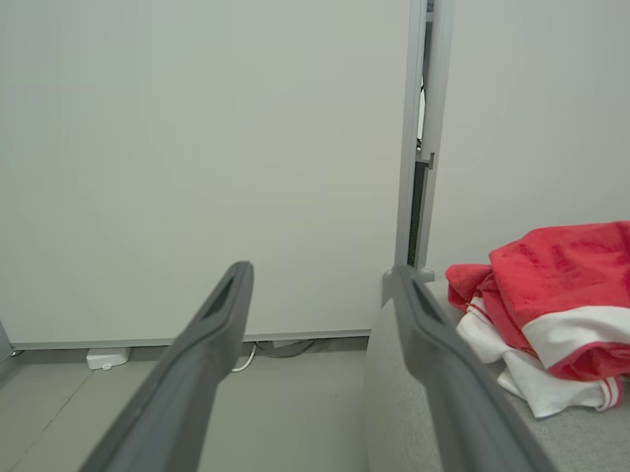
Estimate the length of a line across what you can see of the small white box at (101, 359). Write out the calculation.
Actual size ≈ 9.8 cm
Edges: (86, 359), (128, 359)
Apparent size = 128 - 86 = 42 px
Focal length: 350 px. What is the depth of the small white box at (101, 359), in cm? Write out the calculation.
Distance = focal length * actual size / apparent size = 350 * 9.8 / 42 = 81.7 cm
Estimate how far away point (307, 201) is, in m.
0.737
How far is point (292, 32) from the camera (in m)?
0.614
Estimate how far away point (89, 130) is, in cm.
66.4
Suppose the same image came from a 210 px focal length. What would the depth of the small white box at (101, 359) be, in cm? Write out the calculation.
Distance = focal length * actual size / apparent size = 210 * 9.8 / 42 = 49.0 cm
